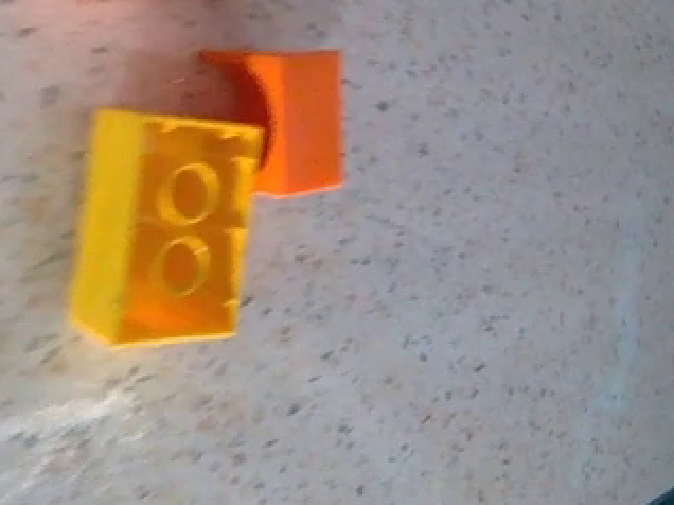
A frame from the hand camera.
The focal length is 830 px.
- If motion from the yellow studded brick seen at 166,225's position to the smaller red-orange brick seen at 289,119's position continued one more equal step, would it end up to the left or right of the smaller red-orange brick seen at 289,119?
- Right
- Filling the blank in 'the smaller red-orange brick seen at 289,119 is to the ___ of the yellow studded brick seen at 166,225', which word makes it false, right or left?
- Left
